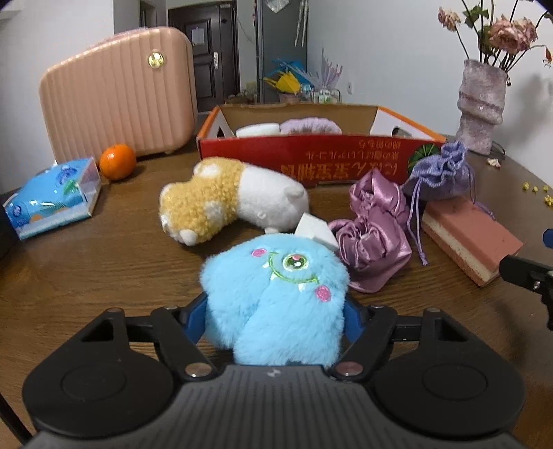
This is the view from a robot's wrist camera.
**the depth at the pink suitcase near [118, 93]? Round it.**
around 33 cm

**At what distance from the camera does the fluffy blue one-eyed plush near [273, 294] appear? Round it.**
around 12 cm

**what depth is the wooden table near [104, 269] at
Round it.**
around 20 cm

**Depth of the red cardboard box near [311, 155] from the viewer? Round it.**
around 28 cm

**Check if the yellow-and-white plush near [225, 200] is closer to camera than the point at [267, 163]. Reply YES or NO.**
YES

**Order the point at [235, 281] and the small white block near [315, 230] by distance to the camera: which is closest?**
the point at [235, 281]

